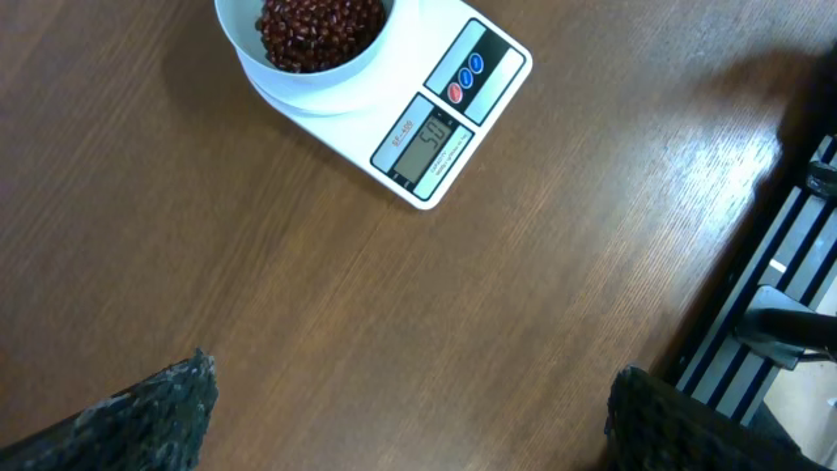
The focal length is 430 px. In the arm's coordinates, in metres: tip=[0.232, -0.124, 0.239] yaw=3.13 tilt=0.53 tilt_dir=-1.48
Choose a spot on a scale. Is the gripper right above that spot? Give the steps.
Scale: pixel (406, 115)
Going straight down, the gripper lands at: (435, 299)
Error right in the image ≈ -0.024 m
Error up in the image ≈ 0.144 m
Image right, in the arm's axes = (cos(yaw), sin(yaw)) = (cos(3.13), sin(3.13)) = (-1.000, 0.012)
Image up, in the arm's axes = (-sin(yaw), cos(yaw)) = (-0.012, -1.000)
Move = error right * image right + error up * image up = -0.024 * (-1.000, 0.012) + 0.144 * (-0.012, -1.000) = (0.022, -0.144) m
New position = tip + move = (0.232, -0.124) + (0.022, -0.144) = (0.254, -0.268) m
Distance to move = sqrt(0.022^2 + (-0.144)^2) = 0.146 m
Lined up (within 0.02 m)? 0.146 >= 0.02, so no
